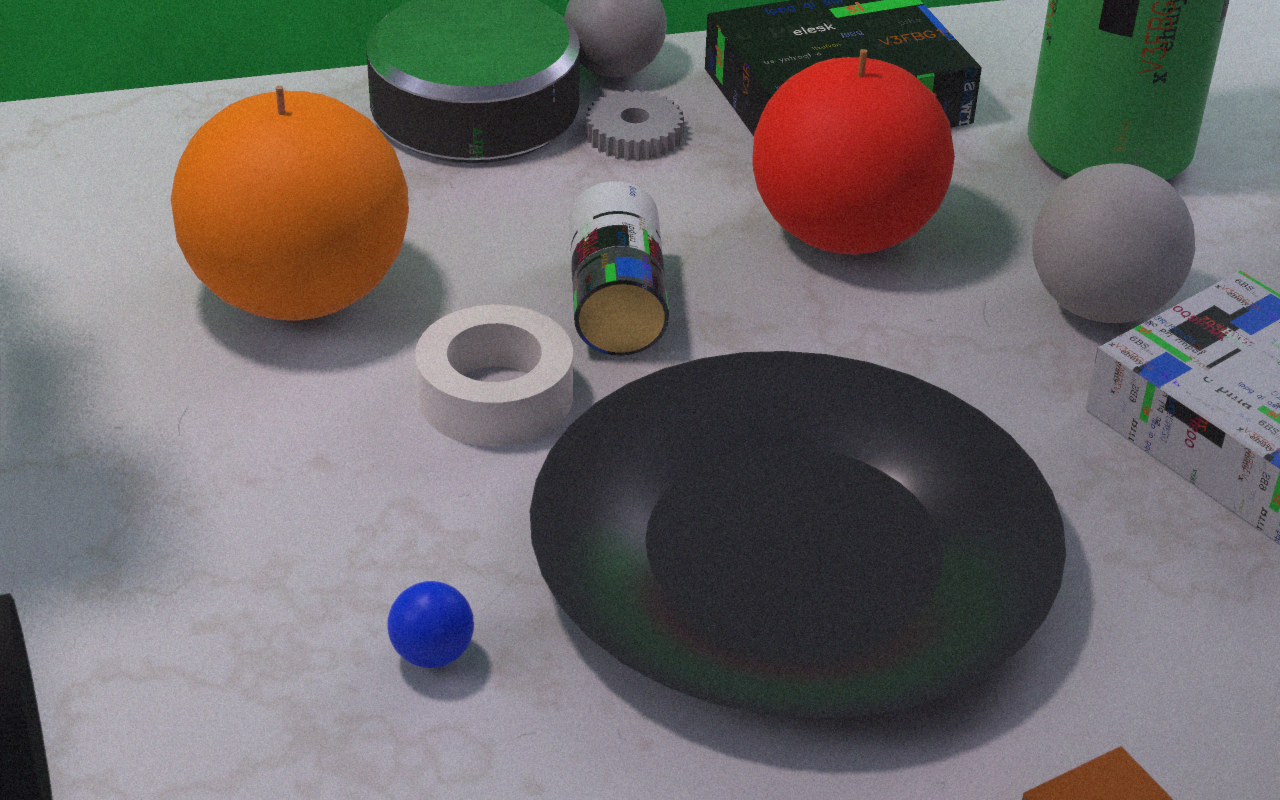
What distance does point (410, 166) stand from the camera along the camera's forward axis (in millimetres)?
828

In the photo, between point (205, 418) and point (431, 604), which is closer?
point (431, 604)

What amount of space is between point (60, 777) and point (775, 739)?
20.2 centimetres

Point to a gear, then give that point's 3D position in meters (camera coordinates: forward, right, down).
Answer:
[634,125], at (0.839, -0.002, -0.109)

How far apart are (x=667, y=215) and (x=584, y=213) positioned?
2.31 inches

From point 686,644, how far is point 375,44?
0.324m

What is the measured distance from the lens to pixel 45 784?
43.6 centimetres

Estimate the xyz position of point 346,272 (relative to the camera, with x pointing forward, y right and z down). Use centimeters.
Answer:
(71.6, -10.0, -4.3)

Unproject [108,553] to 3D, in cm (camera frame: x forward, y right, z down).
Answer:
(65.7, -16.6, 4.8)

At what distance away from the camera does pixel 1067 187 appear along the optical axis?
2.425ft

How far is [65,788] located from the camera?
0.585m

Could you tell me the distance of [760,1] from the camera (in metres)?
1.237

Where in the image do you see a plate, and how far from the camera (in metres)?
(797, 534), 0.665 metres

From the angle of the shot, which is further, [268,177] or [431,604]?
[268,177]

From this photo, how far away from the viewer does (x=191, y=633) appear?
632 millimetres

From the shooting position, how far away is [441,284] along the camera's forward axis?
769 mm

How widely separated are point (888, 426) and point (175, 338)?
0.252 meters

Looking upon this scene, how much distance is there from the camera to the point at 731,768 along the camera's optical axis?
596 mm

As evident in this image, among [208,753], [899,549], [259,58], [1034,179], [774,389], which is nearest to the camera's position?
[208,753]
